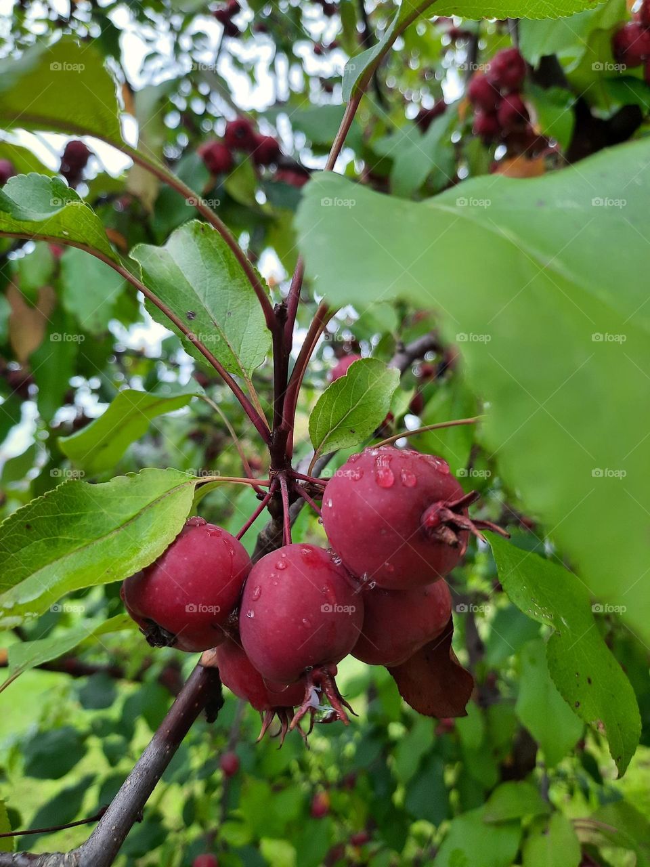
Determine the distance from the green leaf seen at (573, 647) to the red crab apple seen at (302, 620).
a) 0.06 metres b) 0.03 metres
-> a)
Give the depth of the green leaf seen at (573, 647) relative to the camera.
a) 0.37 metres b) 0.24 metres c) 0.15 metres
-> c)
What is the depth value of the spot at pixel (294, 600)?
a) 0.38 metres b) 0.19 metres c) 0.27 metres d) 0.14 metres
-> d)
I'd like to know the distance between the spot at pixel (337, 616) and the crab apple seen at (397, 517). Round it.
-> 0.02 metres.
